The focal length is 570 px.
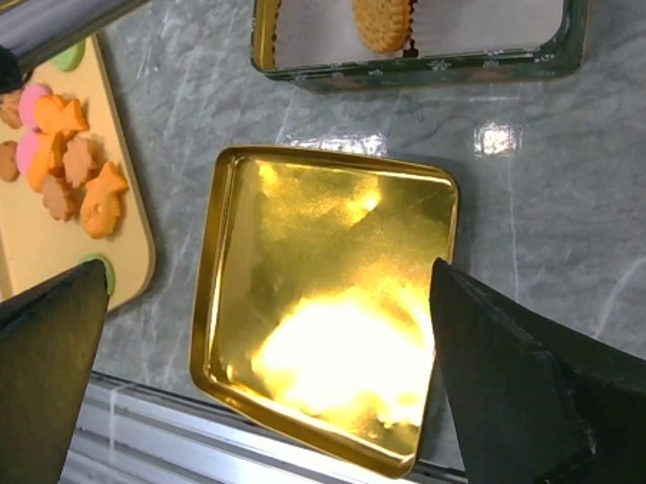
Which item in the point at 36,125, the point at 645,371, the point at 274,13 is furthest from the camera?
the point at 36,125

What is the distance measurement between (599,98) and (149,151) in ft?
1.050

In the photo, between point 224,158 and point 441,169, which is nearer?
point 441,169

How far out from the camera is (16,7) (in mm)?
192

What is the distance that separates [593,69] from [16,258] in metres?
0.520

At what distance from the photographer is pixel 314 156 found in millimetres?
356

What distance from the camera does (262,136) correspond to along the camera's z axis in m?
0.384

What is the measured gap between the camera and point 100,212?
449 millimetres

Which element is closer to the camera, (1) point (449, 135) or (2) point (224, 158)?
(1) point (449, 135)

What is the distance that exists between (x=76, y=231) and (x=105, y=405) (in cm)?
15.3

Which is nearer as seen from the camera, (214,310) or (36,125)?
(214,310)

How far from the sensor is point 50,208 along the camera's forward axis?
0.486m

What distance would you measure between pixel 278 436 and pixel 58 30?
284mm

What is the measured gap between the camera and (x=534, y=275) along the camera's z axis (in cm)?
29.6

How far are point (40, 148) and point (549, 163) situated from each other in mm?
422

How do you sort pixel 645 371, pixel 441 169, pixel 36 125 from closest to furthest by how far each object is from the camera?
pixel 645 371 < pixel 441 169 < pixel 36 125

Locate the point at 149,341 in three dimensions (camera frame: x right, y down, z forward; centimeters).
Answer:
(-13.8, 7.9, 44.4)

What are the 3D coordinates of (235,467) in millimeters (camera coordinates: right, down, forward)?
(-62, 157, 400)

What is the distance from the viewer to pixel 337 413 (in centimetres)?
35.5

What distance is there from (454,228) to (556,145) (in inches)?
2.58

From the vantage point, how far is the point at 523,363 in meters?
0.093

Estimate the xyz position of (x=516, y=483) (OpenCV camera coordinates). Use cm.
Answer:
(3.2, 4.0, 9.7)

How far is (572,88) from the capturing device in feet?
0.931
